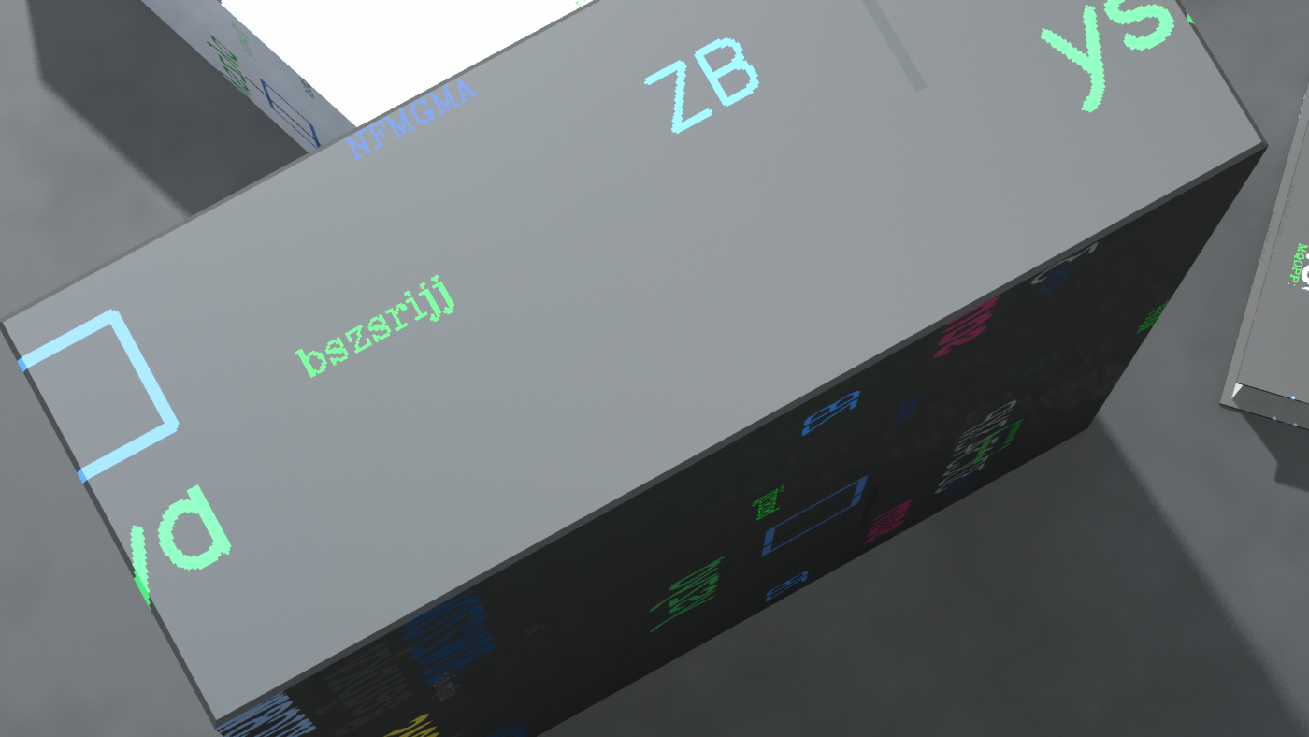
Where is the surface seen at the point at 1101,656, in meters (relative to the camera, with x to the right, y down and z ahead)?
(0.085, 0.055, 0.693)

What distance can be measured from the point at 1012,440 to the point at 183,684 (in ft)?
0.543

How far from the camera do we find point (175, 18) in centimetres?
70.2

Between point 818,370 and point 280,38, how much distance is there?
187 mm

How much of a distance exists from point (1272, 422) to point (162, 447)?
285 millimetres

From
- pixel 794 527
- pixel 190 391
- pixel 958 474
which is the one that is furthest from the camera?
pixel 958 474

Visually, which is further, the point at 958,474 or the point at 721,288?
the point at 958,474

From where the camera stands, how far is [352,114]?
25.14 inches

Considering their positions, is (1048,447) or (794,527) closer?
(794,527)

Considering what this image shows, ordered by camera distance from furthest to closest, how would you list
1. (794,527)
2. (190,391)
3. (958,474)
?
(958,474) > (794,527) > (190,391)

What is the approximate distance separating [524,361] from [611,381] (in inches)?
0.47

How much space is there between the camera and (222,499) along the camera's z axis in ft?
1.585

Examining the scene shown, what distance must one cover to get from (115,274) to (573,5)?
172 mm

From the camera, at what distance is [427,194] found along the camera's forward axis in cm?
49.1

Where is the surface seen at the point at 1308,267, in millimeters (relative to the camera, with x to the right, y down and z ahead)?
(123, -19, 686)

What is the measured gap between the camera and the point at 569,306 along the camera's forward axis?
48.8 cm

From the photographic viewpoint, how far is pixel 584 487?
1.586 ft

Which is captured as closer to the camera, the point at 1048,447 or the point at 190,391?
the point at 190,391

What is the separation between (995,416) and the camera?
609 millimetres

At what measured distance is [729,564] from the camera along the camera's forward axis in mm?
603

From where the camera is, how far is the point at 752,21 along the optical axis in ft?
1.628

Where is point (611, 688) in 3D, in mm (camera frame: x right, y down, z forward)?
(-8, 60, 682)

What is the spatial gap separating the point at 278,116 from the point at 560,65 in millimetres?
217
